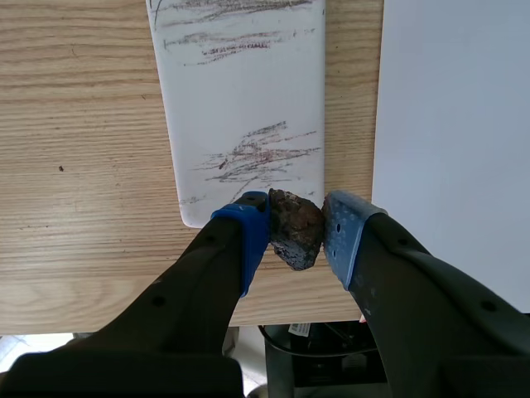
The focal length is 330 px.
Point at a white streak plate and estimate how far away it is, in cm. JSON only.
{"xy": [240, 91], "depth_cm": 11.8}
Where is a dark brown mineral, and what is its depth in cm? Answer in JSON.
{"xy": [295, 237], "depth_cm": 12.9}
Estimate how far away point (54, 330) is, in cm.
17.5
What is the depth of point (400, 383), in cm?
9.4
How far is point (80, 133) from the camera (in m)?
0.135
